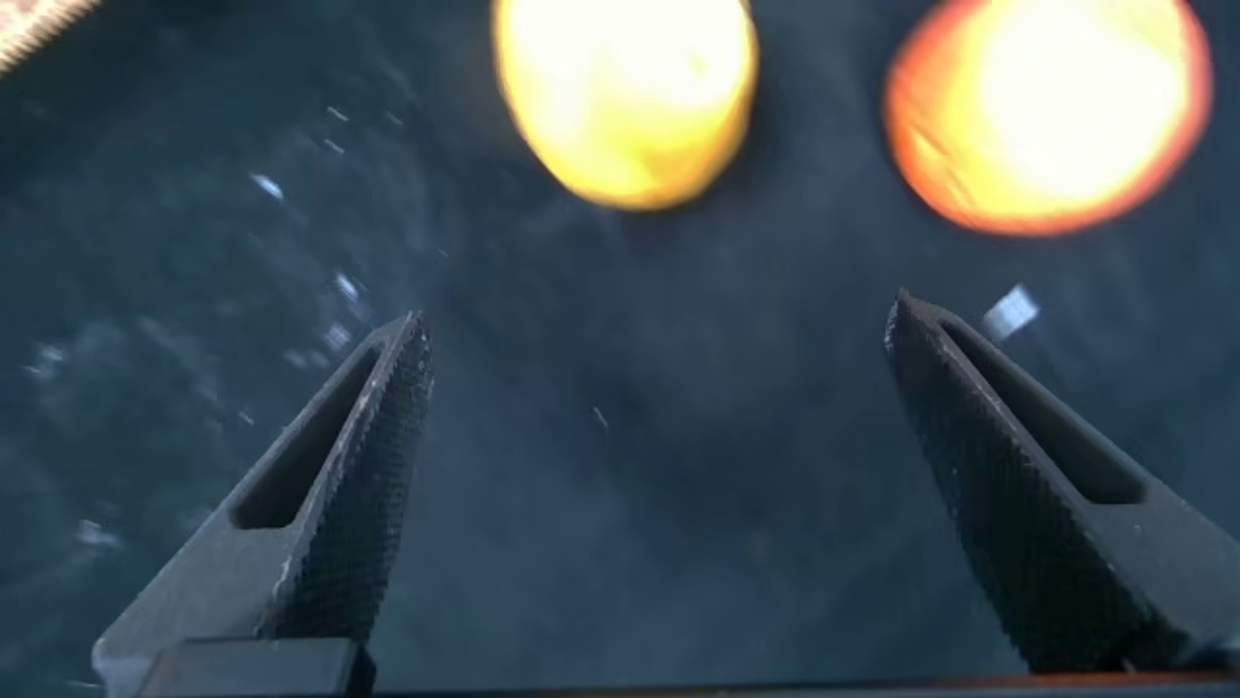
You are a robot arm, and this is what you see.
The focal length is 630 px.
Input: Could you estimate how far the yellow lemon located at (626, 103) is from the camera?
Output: 14.1 centimeters
